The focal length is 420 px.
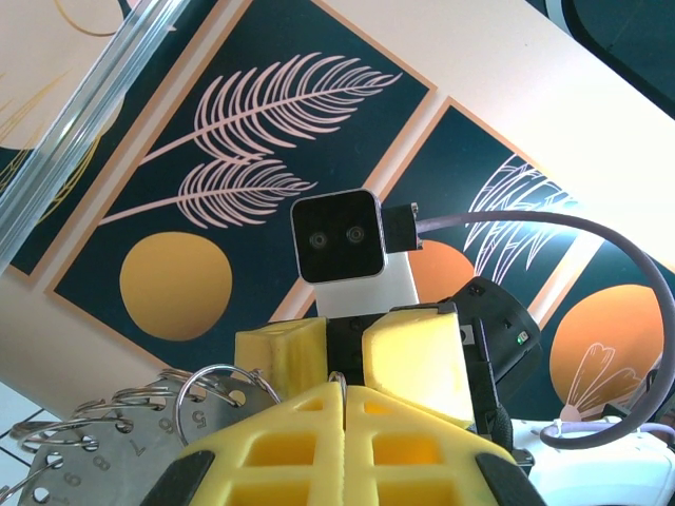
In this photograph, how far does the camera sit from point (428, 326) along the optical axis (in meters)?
0.119

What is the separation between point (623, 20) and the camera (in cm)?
197.8

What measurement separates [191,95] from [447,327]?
64.9 cm

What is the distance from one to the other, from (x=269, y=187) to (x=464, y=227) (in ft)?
1.074

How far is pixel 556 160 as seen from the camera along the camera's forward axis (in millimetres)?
694

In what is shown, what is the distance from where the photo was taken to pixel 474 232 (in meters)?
0.695

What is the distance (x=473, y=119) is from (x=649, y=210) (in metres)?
0.348

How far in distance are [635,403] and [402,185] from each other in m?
0.567

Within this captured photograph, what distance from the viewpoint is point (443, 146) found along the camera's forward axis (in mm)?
681

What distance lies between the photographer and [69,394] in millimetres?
649

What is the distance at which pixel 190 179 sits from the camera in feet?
2.167

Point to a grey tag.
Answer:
[105,469]

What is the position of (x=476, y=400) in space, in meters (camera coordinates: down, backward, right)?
(0.059, -0.169, 0.057)

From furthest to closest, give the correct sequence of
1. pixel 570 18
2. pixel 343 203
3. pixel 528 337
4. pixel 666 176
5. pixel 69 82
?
pixel 570 18 > pixel 666 176 > pixel 69 82 > pixel 528 337 > pixel 343 203

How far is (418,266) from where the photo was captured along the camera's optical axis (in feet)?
2.272

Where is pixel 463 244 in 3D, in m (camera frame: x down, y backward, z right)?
(-0.019, -0.695, 0.213)

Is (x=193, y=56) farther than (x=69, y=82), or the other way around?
(x=193, y=56)

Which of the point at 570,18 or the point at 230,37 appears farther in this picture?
the point at 570,18
